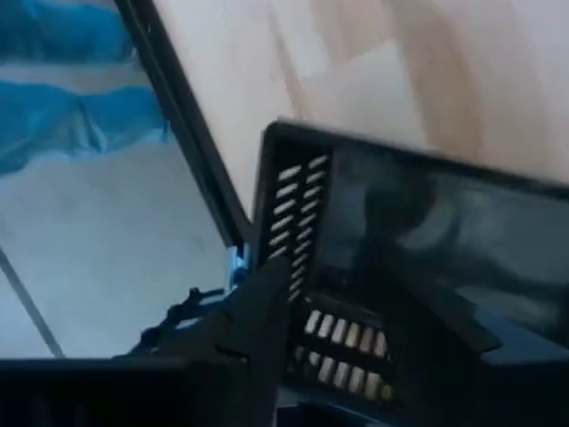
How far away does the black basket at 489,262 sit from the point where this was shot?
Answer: The distance from the camera to the black basket at 489,262 is 186 millimetres.
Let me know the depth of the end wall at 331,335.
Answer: In this image, the depth of the end wall at 331,335 is roughly 216 millimetres.
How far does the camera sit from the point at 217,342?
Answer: The camera is separated from the point at 217,342 by 63 millimetres.
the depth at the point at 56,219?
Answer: The z-distance from the camera to the point at 56,219 is 1365 millimetres.
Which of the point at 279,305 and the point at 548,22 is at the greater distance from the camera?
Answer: Of the pair the point at 279,305 and the point at 548,22, the one farther out is the point at 548,22.
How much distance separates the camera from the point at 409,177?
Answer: In camera coordinates, the point at 409,177 has a depth of 185 millimetres.
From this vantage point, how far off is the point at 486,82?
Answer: From the viewpoint of this photo, the point at 486,82 is 160 millimetres away.
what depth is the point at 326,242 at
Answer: The depth of the point at 326,242 is 214 millimetres.
